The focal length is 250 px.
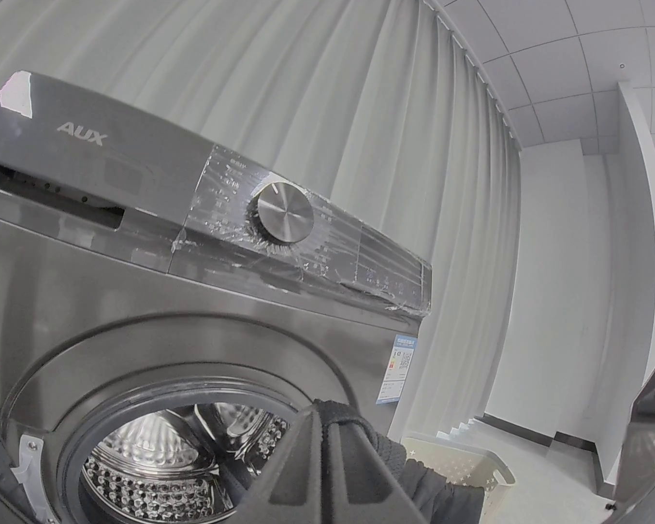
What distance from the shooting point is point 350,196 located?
0.827 meters

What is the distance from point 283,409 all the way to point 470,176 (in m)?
1.639

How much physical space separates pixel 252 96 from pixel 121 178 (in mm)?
666

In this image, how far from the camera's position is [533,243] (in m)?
2.043

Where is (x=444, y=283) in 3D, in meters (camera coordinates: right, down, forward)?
(0.596, 0.102, 1.207)

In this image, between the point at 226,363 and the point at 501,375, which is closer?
the point at 226,363

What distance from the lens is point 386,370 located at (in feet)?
1.140

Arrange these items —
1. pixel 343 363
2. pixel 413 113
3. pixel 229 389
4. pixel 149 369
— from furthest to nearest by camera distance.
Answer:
pixel 413 113
pixel 343 363
pixel 229 389
pixel 149 369

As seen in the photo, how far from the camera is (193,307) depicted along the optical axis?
0.626 ft

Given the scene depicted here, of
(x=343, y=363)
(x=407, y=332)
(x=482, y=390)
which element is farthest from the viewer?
(x=482, y=390)

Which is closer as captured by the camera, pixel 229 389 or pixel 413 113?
pixel 229 389

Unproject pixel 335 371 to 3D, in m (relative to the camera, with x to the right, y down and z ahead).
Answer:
(0.010, 0.136, 0.294)

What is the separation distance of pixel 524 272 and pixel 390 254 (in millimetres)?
2475

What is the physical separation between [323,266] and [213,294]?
0.366 ft

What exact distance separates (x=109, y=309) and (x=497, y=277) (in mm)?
2170

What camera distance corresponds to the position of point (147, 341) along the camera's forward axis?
175 millimetres

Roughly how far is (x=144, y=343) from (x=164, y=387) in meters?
0.044

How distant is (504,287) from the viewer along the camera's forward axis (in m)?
1.870

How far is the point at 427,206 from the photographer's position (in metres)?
1.094

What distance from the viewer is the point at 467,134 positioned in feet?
4.611

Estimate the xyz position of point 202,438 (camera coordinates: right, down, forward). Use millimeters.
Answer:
(-282, 400, 452)

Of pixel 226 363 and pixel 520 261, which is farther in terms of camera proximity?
pixel 520 261

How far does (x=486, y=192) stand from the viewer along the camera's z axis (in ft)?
5.123
